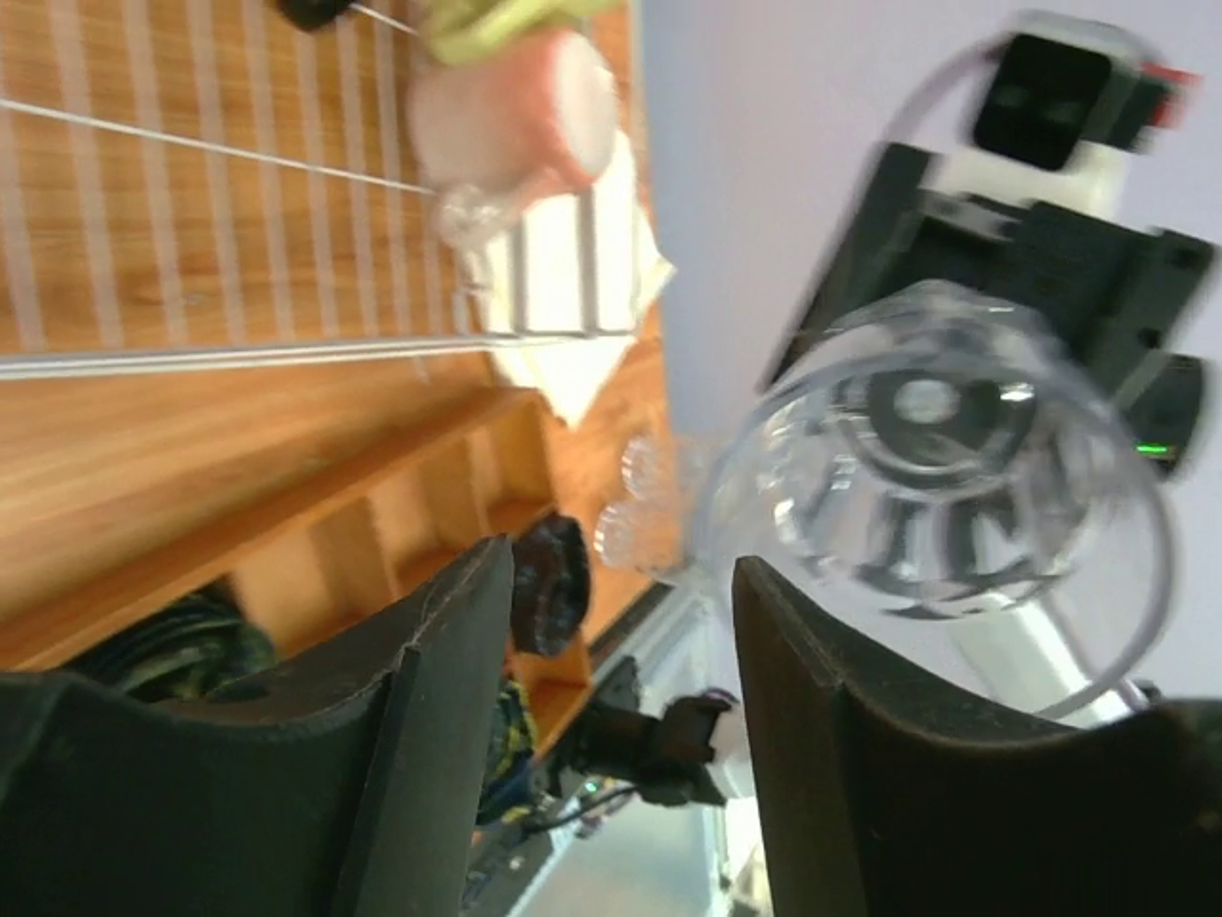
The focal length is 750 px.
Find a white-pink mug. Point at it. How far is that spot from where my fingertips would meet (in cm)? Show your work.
Where the fingertips would meet: pixel (619, 558), depth: about 14.9 cm
White-pink mug: pixel (510, 128), depth: about 38.9 cm
Ahead = object depth - fingertip depth = 38.9 - 14.9 = 24.0 cm
Right of the fingertips: about -5.8 cm
Down from the fingertips: about -19.5 cm
Straight-line distance = sqrt(ahead^2 + right^2 + down^2) = sqrt(24.0^2 + (-5.8)^2 + (-19.5)^2) = 31.5 cm
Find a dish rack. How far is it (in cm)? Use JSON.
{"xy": [218, 205], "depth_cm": 36.2}
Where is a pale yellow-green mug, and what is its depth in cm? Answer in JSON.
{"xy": [468, 39], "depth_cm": 38.2}
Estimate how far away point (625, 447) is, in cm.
75.7
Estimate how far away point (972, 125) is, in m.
0.269
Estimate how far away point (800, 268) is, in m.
0.791
